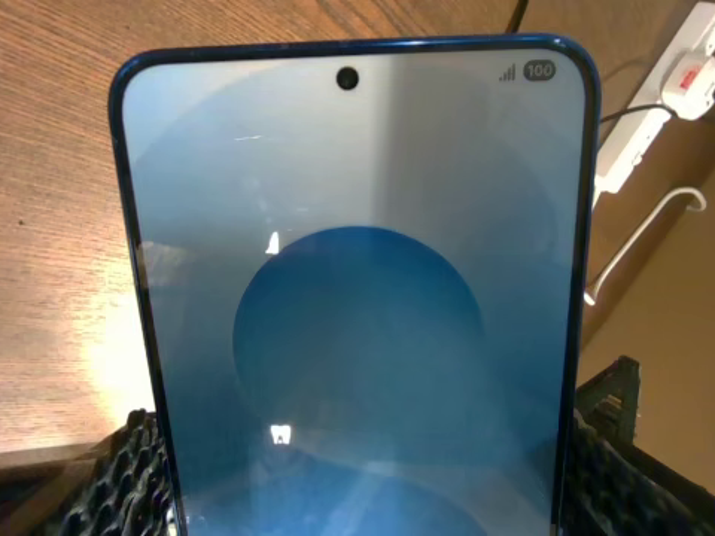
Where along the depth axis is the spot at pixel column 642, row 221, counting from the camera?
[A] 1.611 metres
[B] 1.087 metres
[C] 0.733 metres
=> [C]
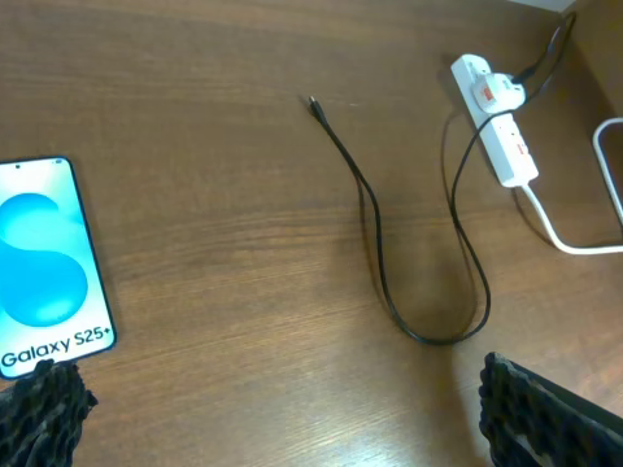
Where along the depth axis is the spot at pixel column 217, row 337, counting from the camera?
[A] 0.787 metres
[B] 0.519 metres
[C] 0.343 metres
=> [C]
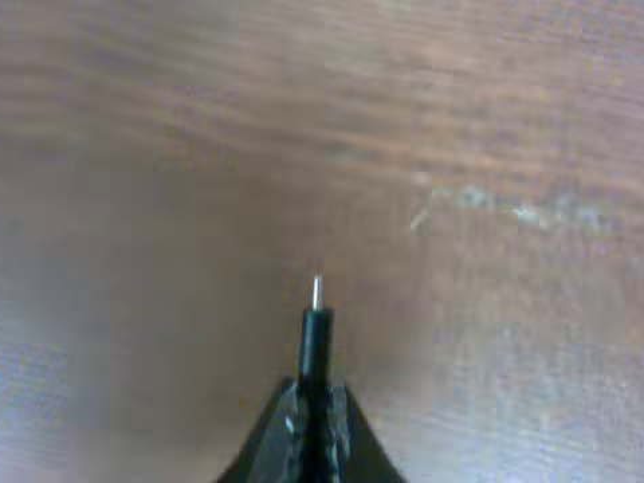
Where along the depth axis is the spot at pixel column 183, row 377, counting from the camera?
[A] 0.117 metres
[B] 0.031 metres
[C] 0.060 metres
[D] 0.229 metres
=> [A]
